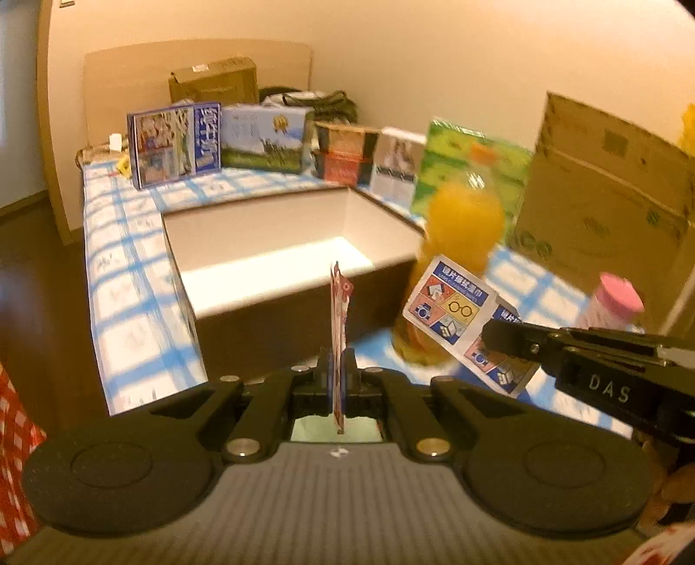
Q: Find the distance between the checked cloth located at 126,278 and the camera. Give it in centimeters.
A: approximately 46.1cm
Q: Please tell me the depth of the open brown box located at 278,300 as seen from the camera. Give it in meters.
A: approximately 0.301m
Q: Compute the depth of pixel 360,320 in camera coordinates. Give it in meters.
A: approximately 0.399m
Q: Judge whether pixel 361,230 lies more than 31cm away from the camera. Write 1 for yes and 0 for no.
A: 1
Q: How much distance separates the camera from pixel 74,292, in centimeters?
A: approximately 109.4cm
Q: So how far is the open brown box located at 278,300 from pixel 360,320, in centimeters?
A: approximately 13.3cm
